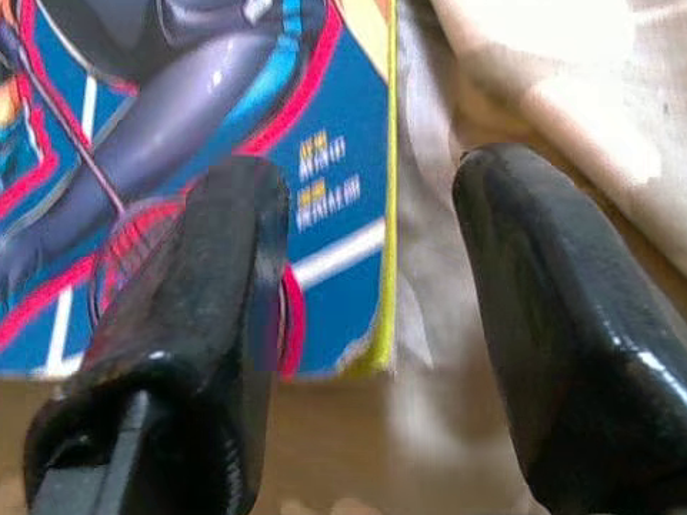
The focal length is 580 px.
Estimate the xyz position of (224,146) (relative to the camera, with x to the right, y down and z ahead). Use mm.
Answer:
(-26, -24, 125)

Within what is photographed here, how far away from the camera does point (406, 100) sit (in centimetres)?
12.5

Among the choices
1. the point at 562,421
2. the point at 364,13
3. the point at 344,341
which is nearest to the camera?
the point at 562,421

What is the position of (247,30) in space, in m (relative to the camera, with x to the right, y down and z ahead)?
(-0.022, -0.052, 0.130)

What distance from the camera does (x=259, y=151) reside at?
4.81 inches

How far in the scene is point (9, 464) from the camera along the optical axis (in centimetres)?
15.1

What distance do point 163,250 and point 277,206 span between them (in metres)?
0.03

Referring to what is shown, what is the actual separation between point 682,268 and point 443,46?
0.07 meters

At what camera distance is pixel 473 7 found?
122mm

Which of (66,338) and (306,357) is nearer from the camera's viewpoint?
(306,357)

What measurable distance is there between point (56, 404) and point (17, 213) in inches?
3.46

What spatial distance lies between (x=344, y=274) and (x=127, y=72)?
76mm

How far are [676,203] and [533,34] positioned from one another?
1.77 inches

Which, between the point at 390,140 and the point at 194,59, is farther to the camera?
the point at 194,59

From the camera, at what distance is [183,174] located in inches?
4.95

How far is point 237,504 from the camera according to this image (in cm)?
6.9

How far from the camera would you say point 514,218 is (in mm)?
82

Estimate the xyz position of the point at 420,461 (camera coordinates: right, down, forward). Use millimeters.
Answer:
(16, 44, 123)

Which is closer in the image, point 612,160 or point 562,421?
point 562,421

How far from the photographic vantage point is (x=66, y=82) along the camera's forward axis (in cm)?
14.0

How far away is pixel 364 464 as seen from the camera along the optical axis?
12.5 centimetres

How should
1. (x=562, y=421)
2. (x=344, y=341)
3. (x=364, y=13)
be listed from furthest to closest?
(x=364, y=13)
(x=344, y=341)
(x=562, y=421)

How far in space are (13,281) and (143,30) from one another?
0.07 metres
